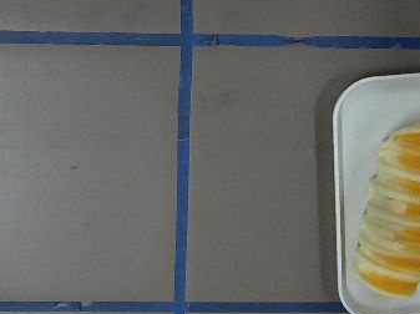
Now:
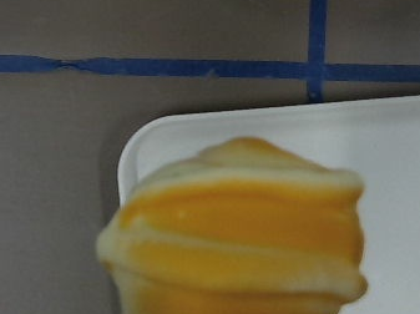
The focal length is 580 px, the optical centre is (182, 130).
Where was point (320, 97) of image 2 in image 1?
out of view
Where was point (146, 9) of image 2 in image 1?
[354, 2]
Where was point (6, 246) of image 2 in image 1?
[250, 165]
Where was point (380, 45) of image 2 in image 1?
out of view
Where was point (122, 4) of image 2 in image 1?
out of view
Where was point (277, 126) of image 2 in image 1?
out of view
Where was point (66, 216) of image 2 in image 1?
[291, 145]
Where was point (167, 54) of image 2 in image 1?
[367, 33]
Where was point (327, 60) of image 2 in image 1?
out of view
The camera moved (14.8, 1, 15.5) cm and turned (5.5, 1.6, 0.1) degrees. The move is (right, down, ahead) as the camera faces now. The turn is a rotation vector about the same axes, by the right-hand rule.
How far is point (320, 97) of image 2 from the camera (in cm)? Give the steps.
In image 1: out of view, so can't triangulate
Depth by eye ≈ 34.2 cm
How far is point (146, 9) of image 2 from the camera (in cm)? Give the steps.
In image 1: (354, 2)
Lens distortion: small
Corrected for the turn = (354, 2) rotated by (-5.5, -1.6, -0.1) degrees = (334, 60)
Shift in x = 334 - 146 = 188 px
Pixels from centre = 334 - 182 = 152 px
Depth = (focal length · move right - pixels from centre · move ahead) / shift = (580 · 14.8 - 152 · 15.5) / 188 = (8584 - 2356) / 188 = 6228 / 188 = 33.1 cm
